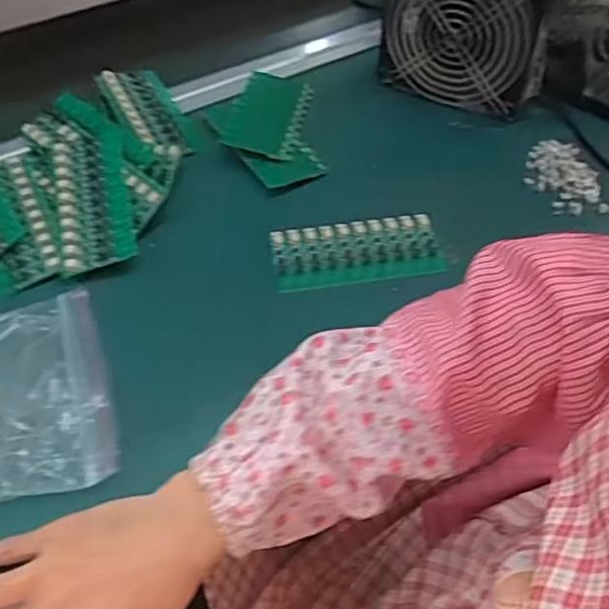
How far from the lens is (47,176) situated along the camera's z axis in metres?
0.58

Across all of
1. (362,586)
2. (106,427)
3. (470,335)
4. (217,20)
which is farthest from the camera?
(217,20)

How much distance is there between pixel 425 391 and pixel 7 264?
367 mm

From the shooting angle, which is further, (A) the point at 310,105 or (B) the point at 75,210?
(A) the point at 310,105

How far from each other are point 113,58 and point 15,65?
0.363 ft

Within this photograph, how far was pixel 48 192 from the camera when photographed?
22.55 inches

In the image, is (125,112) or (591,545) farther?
(125,112)

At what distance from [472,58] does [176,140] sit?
0.972 feet

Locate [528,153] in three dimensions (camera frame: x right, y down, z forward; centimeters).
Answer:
(21.3, -14.3, 61.7)

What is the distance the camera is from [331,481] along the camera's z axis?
34.7cm

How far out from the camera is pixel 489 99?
2.112 ft

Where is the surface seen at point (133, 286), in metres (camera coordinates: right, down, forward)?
(-0.143, -0.015, 0.545)

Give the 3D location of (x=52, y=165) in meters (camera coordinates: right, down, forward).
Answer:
(-0.223, -0.123, 0.577)

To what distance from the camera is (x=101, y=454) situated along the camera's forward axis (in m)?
0.42

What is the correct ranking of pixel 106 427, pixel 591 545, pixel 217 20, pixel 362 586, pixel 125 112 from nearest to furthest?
1. pixel 591 545
2. pixel 106 427
3. pixel 362 586
4. pixel 125 112
5. pixel 217 20

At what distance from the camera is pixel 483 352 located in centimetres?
35.3

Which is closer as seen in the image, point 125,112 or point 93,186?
point 93,186

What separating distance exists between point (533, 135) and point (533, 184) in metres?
0.07

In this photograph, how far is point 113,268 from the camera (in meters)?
0.54

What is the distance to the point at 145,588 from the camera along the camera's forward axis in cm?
35.3

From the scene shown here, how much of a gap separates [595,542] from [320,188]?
40.1 centimetres

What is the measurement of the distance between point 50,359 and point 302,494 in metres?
0.23

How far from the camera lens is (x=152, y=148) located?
1.977 feet
